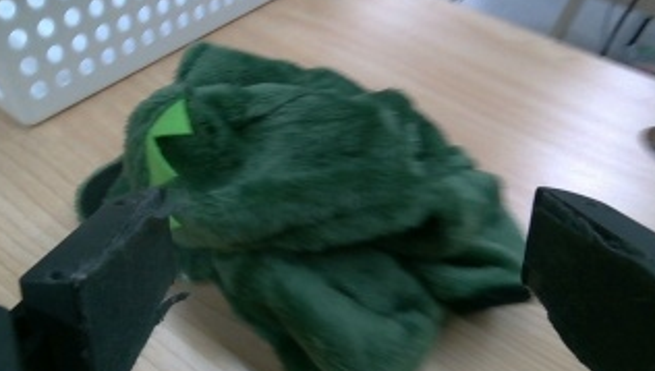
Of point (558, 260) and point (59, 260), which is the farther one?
point (558, 260)

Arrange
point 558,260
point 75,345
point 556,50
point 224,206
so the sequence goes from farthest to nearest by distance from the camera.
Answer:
point 556,50 → point 224,206 → point 558,260 → point 75,345

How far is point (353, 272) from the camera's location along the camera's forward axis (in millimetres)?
168

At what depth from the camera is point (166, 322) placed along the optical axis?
0.184m

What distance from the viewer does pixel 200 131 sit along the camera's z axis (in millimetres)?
160

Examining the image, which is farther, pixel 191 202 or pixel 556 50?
pixel 556 50

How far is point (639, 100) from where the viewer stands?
32.8 centimetres

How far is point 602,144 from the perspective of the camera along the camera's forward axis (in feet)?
0.952

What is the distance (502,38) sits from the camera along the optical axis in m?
0.369

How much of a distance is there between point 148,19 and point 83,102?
0.064 m

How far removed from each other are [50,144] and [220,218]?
0.494ft

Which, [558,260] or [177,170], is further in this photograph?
[177,170]

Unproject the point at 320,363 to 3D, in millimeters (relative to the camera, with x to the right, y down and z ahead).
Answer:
(-3, 61, 153)

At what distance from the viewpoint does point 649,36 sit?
160.7 centimetres

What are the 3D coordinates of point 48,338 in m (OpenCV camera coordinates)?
(-0.040, 0.022, 0.063)

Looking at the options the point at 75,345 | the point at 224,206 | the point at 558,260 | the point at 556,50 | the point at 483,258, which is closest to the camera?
the point at 75,345

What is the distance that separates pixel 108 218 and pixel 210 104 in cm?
9.0

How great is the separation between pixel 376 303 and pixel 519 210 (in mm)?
121

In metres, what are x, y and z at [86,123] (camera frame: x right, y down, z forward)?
(-0.140, -0.036, 0.255)

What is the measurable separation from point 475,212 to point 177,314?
0.127 m

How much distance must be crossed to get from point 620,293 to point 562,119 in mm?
264

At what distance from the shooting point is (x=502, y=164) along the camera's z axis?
268 mm

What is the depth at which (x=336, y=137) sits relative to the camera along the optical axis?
6.14 inches
